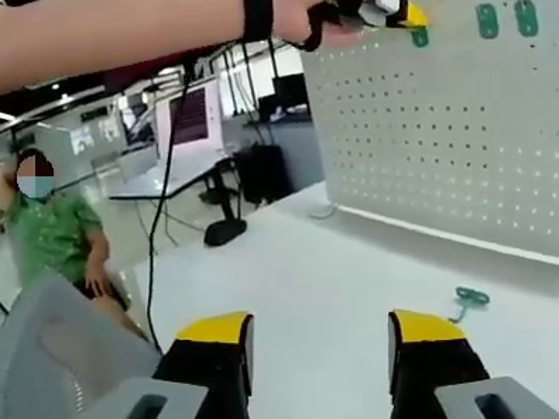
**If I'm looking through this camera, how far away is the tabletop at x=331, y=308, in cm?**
Depth: 36.0 cm.

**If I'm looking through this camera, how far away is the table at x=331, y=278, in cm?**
Maybe 41.6 cm.

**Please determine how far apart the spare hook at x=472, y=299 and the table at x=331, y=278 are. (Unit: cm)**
~19.8 cm

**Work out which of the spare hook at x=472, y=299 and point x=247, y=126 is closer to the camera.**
The spare hook at x=472, y=299 is nearer the lens.

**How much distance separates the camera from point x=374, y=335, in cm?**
Roughly 29.7 cm from the viewpoint.

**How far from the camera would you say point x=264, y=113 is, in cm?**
Roughly 291.0 cm.

